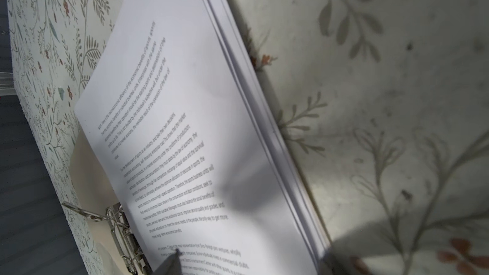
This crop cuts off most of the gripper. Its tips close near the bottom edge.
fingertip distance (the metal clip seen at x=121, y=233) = 218 millimetres
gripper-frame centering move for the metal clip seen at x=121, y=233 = left: 150 millimetres, down: 107 millimetres
